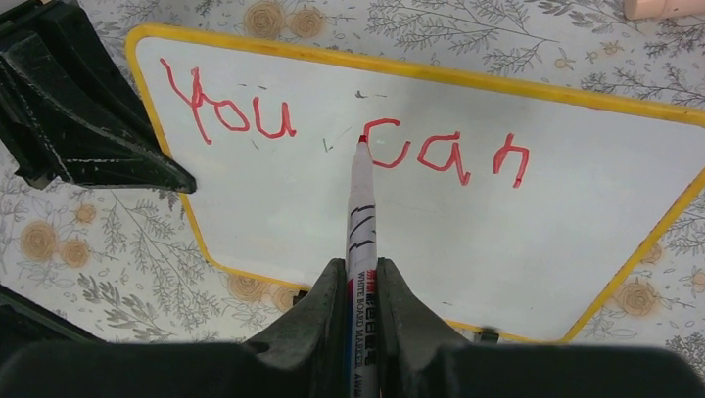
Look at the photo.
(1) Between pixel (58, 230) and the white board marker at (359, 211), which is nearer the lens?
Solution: The white board marker at (359, 211)
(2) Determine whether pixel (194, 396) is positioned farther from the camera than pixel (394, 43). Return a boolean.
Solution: False
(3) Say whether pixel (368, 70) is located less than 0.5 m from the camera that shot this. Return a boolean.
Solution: True
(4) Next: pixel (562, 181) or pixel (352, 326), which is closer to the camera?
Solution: Pixel (352, 326)
